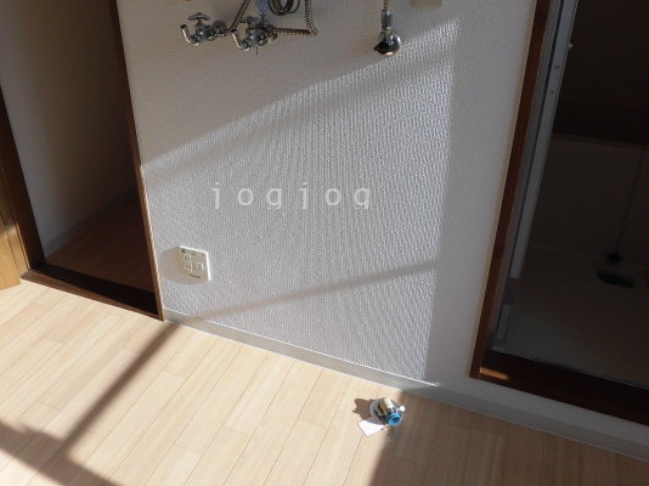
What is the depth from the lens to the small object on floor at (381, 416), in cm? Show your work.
Edge pixels: (357, 425), (405, 407)
Actual size across the view ≈ 15.3 cm
Size in the image = √((405 − 357)² + (425 − 407)²) = 51 px
Focal length ≈ 540 px
Distance = focal length × actual size / size in the image = 540 × 15.3 / 51 = 162.0 cm
